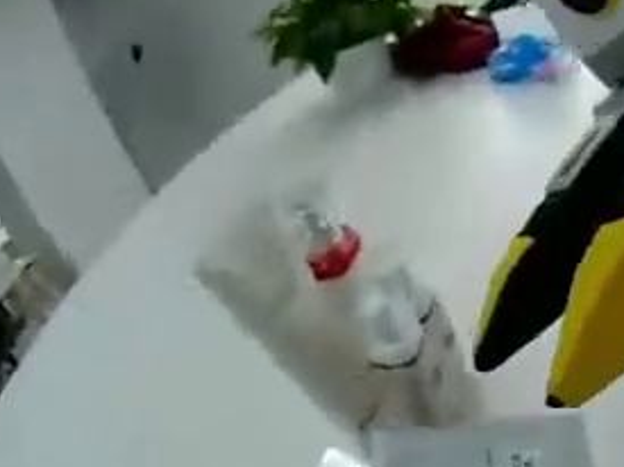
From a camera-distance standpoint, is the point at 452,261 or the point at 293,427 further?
the point at 452,261

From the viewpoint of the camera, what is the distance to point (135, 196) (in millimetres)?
2961

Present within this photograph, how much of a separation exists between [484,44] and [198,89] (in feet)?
8.027

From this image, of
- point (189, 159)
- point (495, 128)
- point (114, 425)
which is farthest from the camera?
point (189, 159)

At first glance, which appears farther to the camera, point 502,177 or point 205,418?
point 502,177

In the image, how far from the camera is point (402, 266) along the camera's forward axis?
26.9 centimetres

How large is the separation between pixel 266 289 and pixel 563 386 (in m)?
0.170

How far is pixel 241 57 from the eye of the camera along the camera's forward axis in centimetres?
276.7

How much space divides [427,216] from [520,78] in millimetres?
416

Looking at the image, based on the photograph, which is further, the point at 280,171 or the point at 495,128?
the point at 280,171

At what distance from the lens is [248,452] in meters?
0.366

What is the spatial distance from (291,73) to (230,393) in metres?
2.525

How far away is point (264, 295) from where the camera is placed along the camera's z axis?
9.44 inches

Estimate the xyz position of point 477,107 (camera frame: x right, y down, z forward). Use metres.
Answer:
(0.251, -0.212, 0.732)

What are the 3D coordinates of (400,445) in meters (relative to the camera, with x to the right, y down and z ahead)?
(0.024, 0.061, 0.128)

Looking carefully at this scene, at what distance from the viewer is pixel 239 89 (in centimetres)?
291.0

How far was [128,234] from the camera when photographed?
110.8cm

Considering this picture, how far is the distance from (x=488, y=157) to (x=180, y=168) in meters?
3.147

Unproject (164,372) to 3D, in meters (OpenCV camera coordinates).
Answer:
(-0.180, 0.147, 0.531)

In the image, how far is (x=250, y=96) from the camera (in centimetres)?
291.3

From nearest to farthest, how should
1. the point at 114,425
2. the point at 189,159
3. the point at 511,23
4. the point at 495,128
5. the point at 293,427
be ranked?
the point at 293,427 → the point at 114,425 → the point at 495,128 → the point at 511,23 → the point at 189,159

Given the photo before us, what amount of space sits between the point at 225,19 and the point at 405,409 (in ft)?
9.200

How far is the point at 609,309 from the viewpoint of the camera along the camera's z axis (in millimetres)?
86
